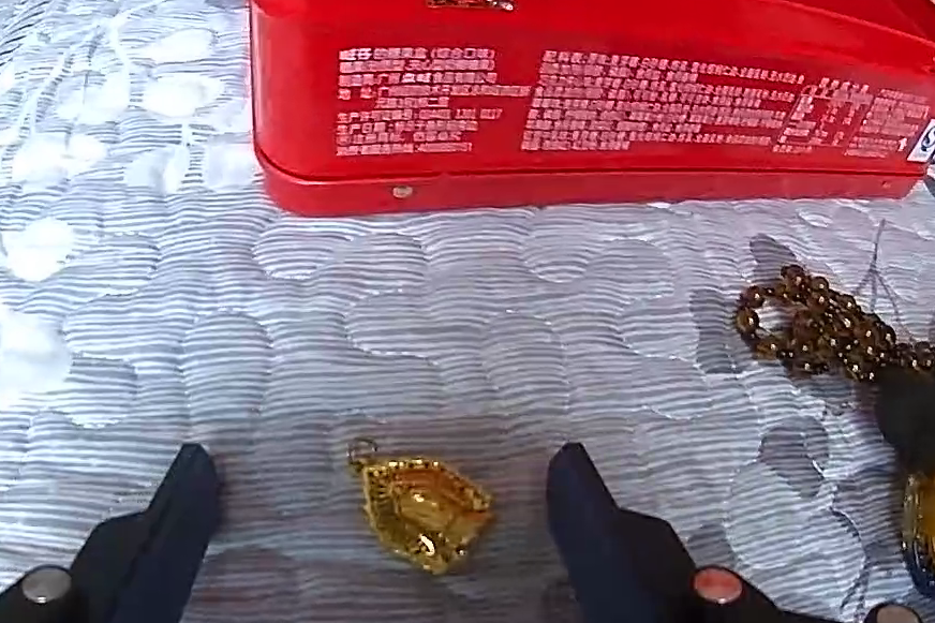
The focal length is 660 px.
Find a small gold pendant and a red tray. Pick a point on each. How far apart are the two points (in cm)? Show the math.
Small gold pendant: pixel (425, 510), depth ~ 11.5 cm
Red tray: pixel (639, 21), depth ~ 12.5 cm
Offset across the image ~ 10.8 cm
Depth offset = 12.5 - 11.5 = 1.0 cm
Total distance = sqrt(offset across the image**2 + depth offset**2) = sqrt(10.8**2 + 1.0**2) = 10.8 cm
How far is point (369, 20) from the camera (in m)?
0.119
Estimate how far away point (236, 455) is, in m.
0.124
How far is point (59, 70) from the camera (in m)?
0.195
